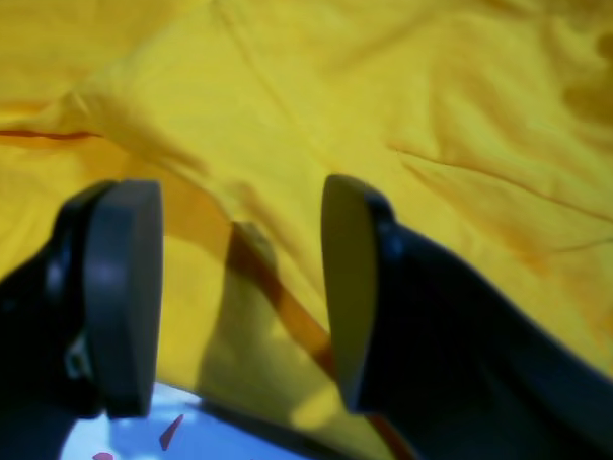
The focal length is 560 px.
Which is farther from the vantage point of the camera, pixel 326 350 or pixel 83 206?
pixel 326 350

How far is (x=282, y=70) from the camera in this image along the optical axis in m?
0.230

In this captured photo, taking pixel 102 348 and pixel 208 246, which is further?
pixel 208 246

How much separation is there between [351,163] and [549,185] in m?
0.077

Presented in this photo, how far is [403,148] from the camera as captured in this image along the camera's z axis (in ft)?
0.770

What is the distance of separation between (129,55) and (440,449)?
0.189 metres

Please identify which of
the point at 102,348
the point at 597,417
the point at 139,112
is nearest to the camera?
the point at 597,417

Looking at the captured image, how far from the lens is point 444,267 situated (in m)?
0.085

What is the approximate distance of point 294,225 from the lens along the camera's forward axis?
209mm

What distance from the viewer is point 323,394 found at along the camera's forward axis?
8.22 inches

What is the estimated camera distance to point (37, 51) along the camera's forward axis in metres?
0.232

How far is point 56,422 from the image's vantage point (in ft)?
0.266

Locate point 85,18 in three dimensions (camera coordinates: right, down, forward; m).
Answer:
(-0.098, -0.093, 0.234)

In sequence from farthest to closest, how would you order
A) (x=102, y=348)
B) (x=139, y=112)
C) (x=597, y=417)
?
(x=139, y=112)
(x=102, y=348)
(x=597, y=417)

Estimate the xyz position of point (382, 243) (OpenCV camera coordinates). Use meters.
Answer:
(0.011, 0.002, 0.089)

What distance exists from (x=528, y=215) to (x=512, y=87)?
5.6 centimetres

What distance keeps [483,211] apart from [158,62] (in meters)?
0.140

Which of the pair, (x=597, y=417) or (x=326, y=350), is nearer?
(x=597, y=417)

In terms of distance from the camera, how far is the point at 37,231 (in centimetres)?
21.9

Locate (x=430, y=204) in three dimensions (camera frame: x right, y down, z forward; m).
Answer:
(0.048, -0.010, 0.228)

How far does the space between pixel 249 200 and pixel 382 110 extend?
0.074 m

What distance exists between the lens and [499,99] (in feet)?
0.792

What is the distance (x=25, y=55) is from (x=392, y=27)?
16.1cm
